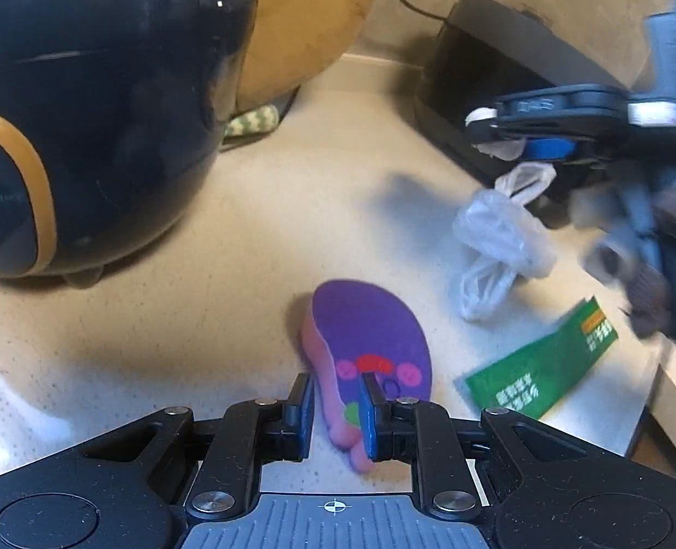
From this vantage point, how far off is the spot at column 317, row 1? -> around 354 mm
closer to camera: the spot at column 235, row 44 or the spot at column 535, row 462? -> the spot at column 535, row 462
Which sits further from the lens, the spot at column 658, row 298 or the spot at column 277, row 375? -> the spot at column 277, row 375
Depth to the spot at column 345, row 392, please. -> around 196 mm
